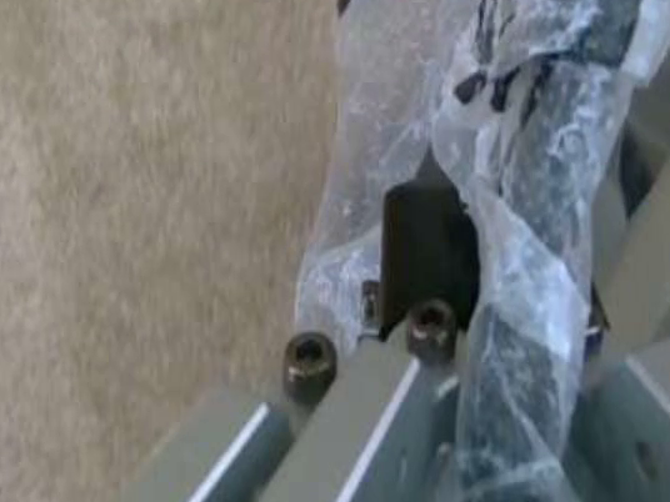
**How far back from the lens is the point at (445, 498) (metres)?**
0.098 m

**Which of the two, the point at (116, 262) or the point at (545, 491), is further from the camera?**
The point at (116, 262)

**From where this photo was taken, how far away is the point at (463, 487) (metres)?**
0.097 m

